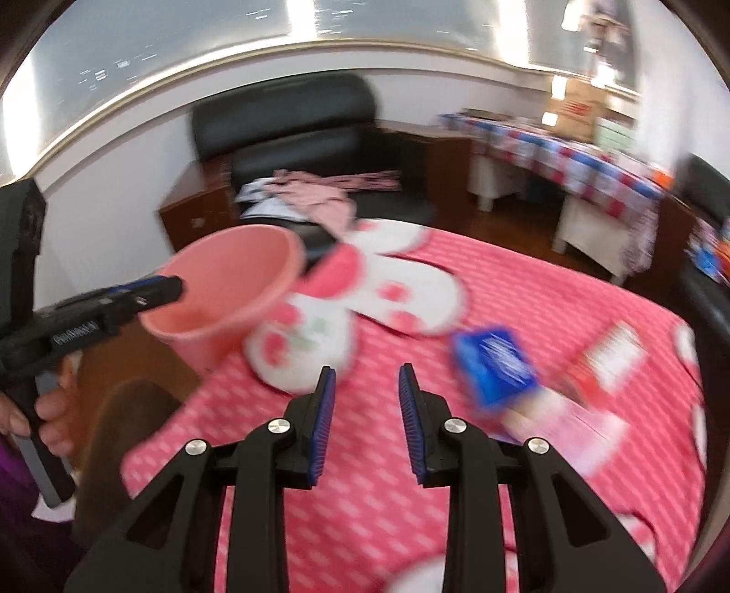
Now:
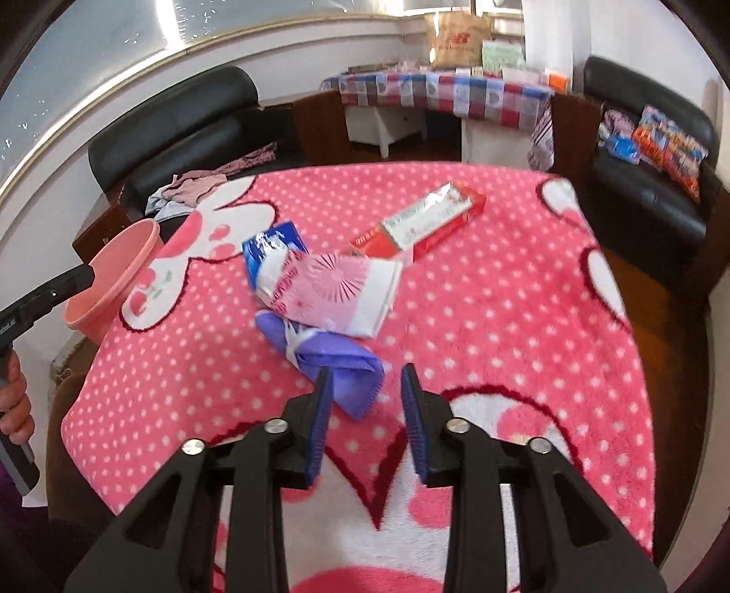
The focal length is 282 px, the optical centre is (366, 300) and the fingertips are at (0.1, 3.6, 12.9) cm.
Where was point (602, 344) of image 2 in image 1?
[687, 482]
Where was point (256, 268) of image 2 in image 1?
[493, 385]
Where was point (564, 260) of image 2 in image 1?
[683, 411]
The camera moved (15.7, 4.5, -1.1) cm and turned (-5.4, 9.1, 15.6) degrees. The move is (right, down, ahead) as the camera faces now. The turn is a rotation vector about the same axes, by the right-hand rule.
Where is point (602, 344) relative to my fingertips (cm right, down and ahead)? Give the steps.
Same point in image 1: (687, 482)
Lens distortion: too large to triangulate
Depth by eye ~ 14.5 cm
Right of the camera ~ 16.7 cm
Down from the camera ~ 3.1 cm
Offset = (right, down, depth) - fingertips = (16.7, 3.1, 14.5) - (0.1, 3.6, 12.9) = (16.6, -0.5, 1.6) cm
If I closed now, would that point be between the fingertips? no
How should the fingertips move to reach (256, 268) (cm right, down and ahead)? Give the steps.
Same point in image 1: (493, 385)
Lens distortion: too large to triangulate
Depth by eye ~ 21.6 cm
Right of the camera ~ -8.9 cm
Down from the camera ~ -2.6 cm
Offset = (right, down, depth) - fingertips = (-8.9, -2.6, 21.6) - (0.1, 3.6, 12.9) = (-9.0, -6.2, 8.7) cm
If I closed now, would that point be between the fingertips? no
